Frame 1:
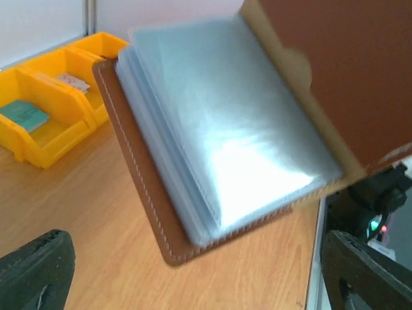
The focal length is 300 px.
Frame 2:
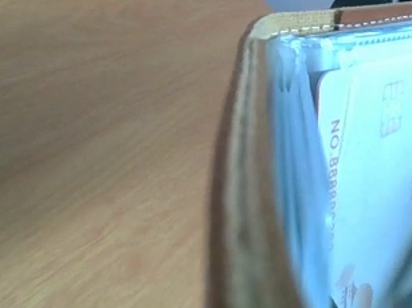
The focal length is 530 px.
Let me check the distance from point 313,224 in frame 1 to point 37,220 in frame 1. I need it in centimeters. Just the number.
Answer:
42.7
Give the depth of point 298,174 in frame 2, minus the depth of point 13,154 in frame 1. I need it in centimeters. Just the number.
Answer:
-38.3
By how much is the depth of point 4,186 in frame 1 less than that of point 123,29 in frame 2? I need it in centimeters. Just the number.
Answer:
9.6
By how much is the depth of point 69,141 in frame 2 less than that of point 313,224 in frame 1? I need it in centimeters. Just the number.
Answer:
10.1
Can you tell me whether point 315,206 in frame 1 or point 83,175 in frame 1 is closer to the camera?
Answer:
point 83,175 in frame 1
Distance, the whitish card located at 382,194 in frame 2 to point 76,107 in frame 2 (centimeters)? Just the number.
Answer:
35.9
